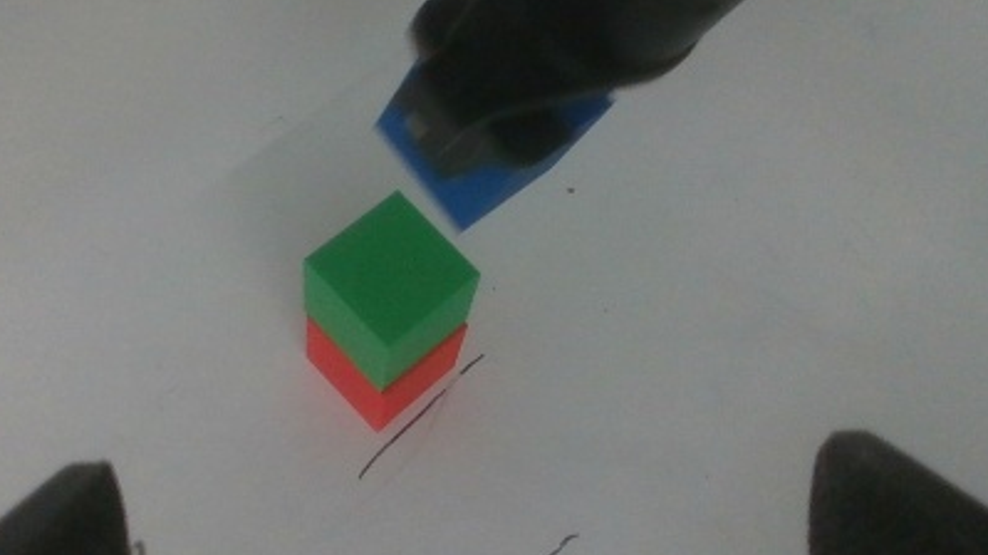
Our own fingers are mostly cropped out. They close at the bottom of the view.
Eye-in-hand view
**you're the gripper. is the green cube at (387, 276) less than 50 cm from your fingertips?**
Yes.

